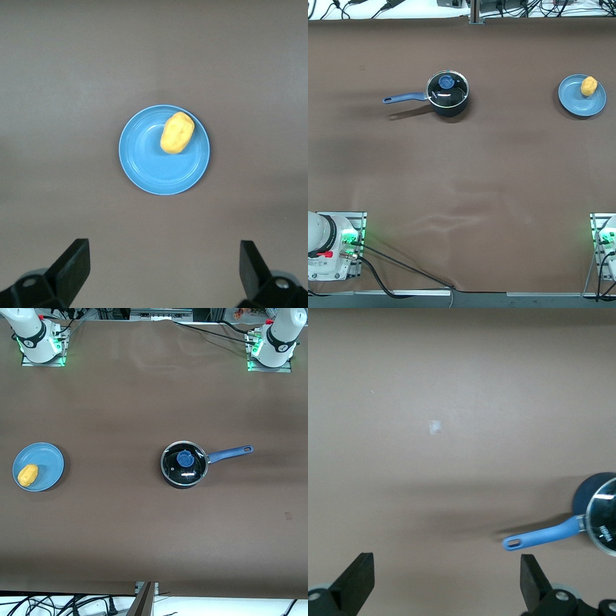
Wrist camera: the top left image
**Question:** How far past the fingertips, in the pointing direction, is the plate at (148, 169)?
**Answer:** 418 millimetres.

**Question:** If the gripper moves 200 millimetres in the direction it points, is it still short of the potato at (176, 133), or not? True or false?
**Answer:** True.

**Question:** Lateral offset direction of the plate at (148, 169) relative to the TCP: left or right?
**Answer:** Left.

